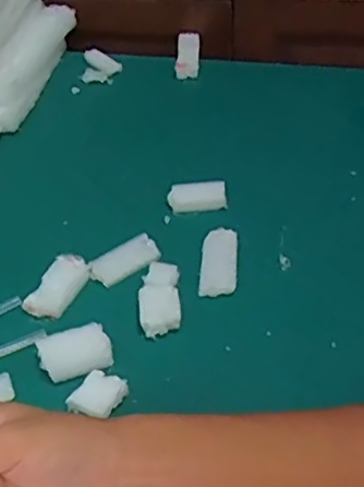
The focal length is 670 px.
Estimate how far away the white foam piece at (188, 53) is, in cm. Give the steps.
Endpoints: (187, 32), (186, 79)
Actual size ≈ 5.6 cm
Size in pixels = √((187 - 186)² + (79 - 32)²) = 47 px
Depth = focal length · actual size / size in pixels = 670 · 5.6 / 47 = 79.8 cm
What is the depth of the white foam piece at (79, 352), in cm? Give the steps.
Endpoints: (39, 364), (111, 341)
Actual size ≈ 5.5 cm
Size in pixels = √((111 - 39)² + (364 - 341)²) = 76 px
Depth = focal length · actual size / size in pixels = 670 · 5.5 / 76 = 48.5 cm
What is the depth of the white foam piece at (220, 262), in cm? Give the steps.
Endpoints: (220, 227), (217, 296)
Actual size ≈ 5.7 cm
Size in pixels = √((220 - 217)² + (296 - 227)²) = 69 px
Depth = focal length · actual size / size in pixels = 670 · 5.7 / 69 = 55.3 cm
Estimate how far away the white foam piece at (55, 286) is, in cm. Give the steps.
Endpoints: (80, 256), (35, 316)
Actual size ≈ 6.1 cm
Size in pixels = √((80 - 35)² + (316 - 256)²) = 75 px
Depth = focal length · actual size / size in pixels = 670 · 6.1 / 75 = 54.5 cm
